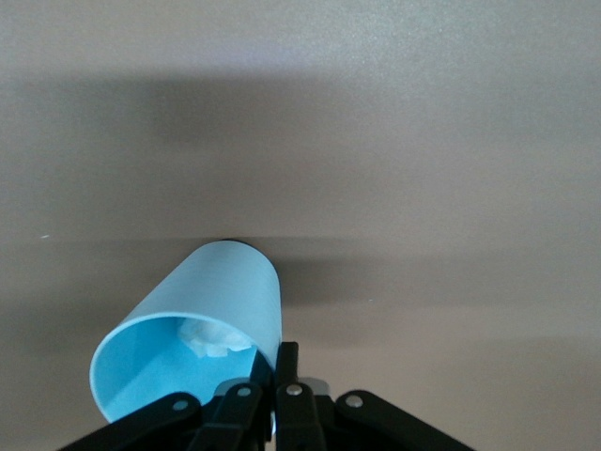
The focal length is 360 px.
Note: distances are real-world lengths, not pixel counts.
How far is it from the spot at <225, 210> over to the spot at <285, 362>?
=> 0.088 meters or so.
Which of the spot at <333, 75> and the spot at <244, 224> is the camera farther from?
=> The spot at <244, 224> is the more distant one.
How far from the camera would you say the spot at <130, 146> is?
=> Roughly 0.179 meters from the viewpoint.
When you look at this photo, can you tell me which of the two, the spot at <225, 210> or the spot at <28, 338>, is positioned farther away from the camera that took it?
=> The spot at <28, 338> is the farther one.
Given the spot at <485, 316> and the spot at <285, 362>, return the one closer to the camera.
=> That's the spot at <285, 362>.
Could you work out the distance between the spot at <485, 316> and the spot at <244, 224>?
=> That's roughly 0.158 meters.
